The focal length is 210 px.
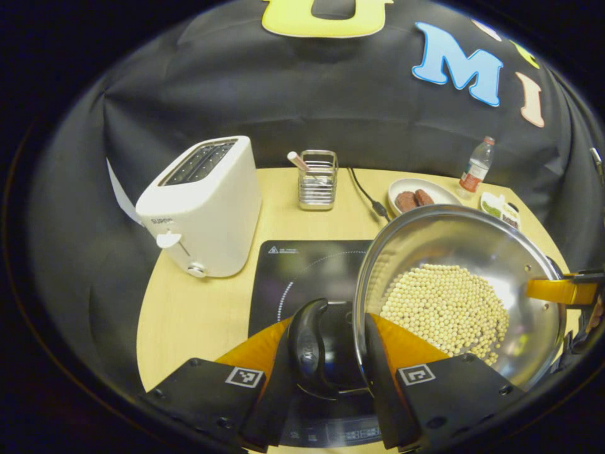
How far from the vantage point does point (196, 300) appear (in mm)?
275

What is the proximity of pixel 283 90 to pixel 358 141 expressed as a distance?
255 millimetres

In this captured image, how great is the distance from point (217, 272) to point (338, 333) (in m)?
0.21

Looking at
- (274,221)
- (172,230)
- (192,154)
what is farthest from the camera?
(274,221)

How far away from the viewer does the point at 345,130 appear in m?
0.46

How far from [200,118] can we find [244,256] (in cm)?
42.3

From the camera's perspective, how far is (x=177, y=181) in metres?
0.24

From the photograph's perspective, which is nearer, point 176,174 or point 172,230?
point 172,230

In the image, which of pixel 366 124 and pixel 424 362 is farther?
pixel 366 124

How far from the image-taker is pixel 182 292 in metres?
0.28

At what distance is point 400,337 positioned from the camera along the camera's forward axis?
0.10m

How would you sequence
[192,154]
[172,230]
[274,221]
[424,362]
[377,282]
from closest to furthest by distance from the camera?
1. [424,362]
2. [377,282]
3. [172,230]
4. [192,154]
5. [274,221]

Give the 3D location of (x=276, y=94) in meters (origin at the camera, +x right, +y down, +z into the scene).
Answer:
(-0.072, -0.354, 0.380)

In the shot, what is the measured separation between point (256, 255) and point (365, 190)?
0.31 metres

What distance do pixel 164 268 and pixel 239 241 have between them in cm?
18.5

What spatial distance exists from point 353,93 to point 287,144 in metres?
0.23

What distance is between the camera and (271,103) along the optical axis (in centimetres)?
39.9

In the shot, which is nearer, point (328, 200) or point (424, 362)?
point (424, 362)

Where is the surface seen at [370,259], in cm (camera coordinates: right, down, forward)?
(5.1, 2.8, 14.4)

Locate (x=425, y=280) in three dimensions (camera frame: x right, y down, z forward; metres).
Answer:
(0.146, 0.075, 0.202)

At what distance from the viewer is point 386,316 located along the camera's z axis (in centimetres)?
17.6

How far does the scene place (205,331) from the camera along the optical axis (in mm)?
237

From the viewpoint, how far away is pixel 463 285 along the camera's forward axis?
189 mm
